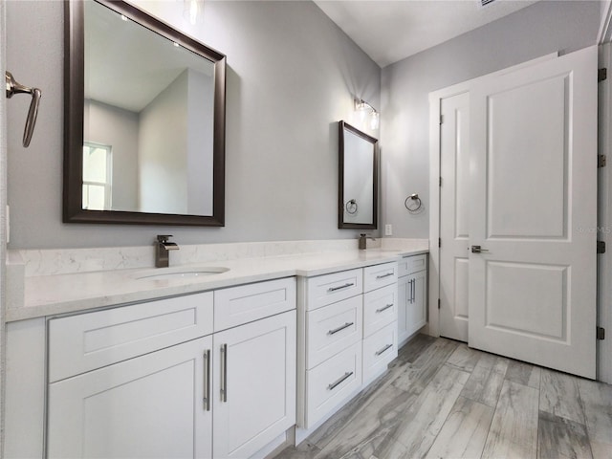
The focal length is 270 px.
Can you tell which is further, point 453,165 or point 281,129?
point 453,165

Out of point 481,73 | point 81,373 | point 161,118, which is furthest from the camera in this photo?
point 481,73

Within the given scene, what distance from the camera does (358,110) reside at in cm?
268

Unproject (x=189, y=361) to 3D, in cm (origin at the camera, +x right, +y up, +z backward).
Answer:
(-39, -45, -92)

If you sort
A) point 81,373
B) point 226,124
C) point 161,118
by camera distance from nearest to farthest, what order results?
point 81,373 < point 161,118 < point 226,124

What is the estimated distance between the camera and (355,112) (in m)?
2.69

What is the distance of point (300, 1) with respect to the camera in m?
2.10

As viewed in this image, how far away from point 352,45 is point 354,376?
286 centimetres

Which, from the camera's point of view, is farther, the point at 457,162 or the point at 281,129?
the point at 457,162

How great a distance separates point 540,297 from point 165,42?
2.97 m

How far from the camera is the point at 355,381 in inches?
62.6

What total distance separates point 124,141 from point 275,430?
146 cm

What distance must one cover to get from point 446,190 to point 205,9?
2.36 meters

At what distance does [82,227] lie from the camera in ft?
3.70

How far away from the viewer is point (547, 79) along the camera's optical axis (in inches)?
80.8

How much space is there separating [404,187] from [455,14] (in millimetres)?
1521

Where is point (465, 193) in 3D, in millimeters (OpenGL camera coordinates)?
(1460, 329, -2498)

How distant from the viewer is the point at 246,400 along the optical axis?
1.07 meters

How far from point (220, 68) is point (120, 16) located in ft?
1.59

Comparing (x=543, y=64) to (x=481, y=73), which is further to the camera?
(x=481, y=73)

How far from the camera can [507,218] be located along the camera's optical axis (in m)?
2.21

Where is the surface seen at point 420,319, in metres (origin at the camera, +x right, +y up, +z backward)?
(1.08, -0.85, -2.58)

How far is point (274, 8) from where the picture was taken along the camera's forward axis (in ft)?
6.23
